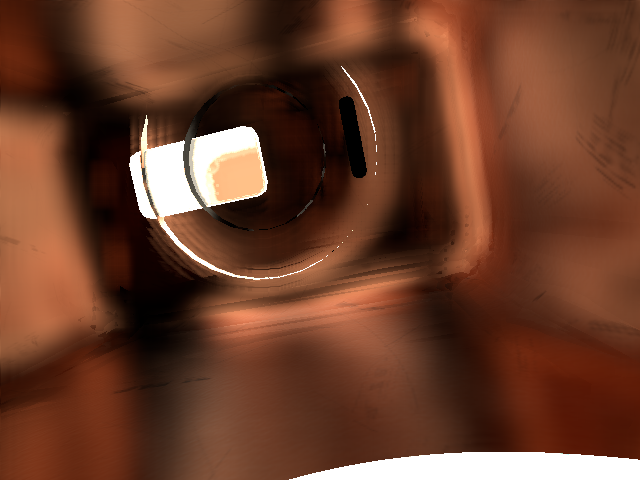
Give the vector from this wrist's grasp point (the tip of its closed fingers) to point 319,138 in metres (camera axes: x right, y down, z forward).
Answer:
(-0.006, -0.016, -0.098)

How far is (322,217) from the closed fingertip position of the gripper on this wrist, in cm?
9.7

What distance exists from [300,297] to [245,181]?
0.022m

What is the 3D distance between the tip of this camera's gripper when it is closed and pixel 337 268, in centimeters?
9.8

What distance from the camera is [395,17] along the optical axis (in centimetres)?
5.2

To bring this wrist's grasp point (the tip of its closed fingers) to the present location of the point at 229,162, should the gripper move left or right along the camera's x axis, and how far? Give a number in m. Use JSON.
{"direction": "left", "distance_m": 0.021}

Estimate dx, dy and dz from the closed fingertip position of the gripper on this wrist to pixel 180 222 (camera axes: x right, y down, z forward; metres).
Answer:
(-0.031, -0.002, -0.094)

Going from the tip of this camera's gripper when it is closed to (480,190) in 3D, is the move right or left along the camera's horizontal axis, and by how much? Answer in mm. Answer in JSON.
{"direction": "right", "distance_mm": 18}

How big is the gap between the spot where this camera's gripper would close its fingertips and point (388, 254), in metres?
0.099

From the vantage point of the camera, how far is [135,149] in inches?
2.57

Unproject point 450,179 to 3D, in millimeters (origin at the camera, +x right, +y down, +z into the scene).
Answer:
(20, -9, 57)

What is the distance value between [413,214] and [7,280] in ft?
0.199

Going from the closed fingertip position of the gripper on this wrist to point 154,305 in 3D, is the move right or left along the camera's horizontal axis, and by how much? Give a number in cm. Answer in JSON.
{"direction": "left", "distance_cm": 3.5}

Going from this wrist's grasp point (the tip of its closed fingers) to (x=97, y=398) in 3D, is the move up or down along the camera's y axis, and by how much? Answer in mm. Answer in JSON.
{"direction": "down", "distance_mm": 17}

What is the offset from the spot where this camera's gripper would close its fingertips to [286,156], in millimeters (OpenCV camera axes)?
(-11, -13, -97)

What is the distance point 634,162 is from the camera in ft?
0.076

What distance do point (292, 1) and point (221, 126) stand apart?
2.5 cm

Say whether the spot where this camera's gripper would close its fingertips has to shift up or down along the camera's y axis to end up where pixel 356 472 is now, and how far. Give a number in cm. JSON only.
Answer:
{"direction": "down", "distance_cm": 2.5}

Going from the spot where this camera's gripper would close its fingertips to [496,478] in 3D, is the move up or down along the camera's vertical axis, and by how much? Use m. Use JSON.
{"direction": "down", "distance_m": 0.036}

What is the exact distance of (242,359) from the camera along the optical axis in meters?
0.039
